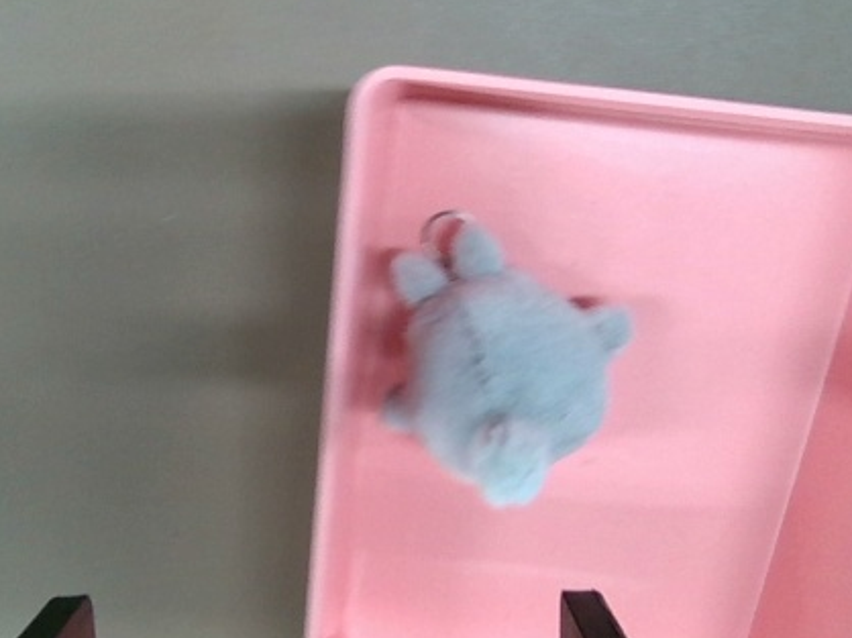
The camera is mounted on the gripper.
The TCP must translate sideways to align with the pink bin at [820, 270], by 214mm to the right.
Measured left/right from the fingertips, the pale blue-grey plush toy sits 61mm to the right.
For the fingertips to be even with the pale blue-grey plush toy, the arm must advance 150mm.
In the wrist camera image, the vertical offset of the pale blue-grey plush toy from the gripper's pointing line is 14mm up.
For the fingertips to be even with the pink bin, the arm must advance 201mm.
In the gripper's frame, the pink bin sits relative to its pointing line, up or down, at 59mm up.
